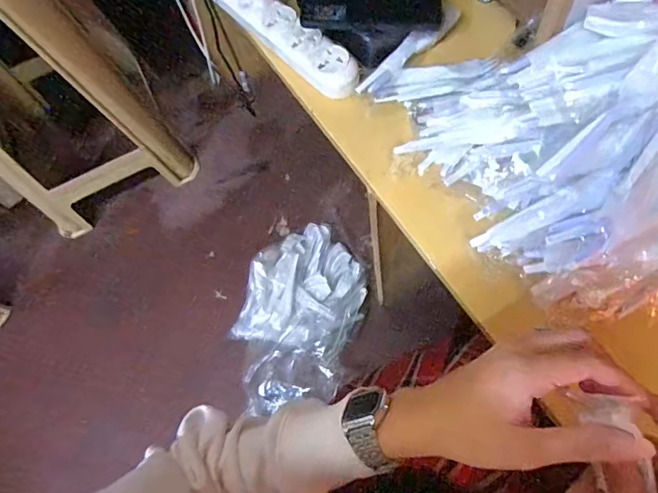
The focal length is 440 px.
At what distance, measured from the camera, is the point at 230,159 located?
1209 mm

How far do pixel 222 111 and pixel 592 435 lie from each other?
44.53 inches

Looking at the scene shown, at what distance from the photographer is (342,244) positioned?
1034mm

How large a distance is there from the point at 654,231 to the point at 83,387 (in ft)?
4.27

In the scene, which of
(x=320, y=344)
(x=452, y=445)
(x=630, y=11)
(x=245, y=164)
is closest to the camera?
(x=452, y=445)

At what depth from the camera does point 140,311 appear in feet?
4.20

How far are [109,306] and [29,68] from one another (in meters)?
0.61

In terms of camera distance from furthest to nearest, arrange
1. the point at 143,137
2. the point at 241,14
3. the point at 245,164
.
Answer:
the point at 245,164 → the point at 143,137 → the point at 241,14

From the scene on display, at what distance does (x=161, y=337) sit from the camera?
4.240 feet

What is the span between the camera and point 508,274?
0.41m

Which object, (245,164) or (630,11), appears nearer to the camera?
(630,11)

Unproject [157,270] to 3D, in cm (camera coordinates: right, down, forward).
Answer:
(-47.2, 6.8, 127.5)

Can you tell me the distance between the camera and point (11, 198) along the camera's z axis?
47.95 inches

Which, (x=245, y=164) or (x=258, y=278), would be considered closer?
(x=258, y=278)

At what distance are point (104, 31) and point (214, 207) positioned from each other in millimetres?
463

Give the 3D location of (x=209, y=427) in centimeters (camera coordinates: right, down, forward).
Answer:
(-9.1, 13.9, 34.9)

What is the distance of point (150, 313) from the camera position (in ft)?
4.23

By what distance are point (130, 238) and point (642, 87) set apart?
116.5 cm

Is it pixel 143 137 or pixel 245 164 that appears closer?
pixel 143 137

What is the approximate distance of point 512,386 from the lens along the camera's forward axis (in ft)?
0.81

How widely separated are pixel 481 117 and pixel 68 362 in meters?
1.18

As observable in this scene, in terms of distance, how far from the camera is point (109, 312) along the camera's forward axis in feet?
4.13

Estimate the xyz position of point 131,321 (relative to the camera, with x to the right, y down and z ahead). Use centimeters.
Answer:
(-54.7, 21.2, 128.4)
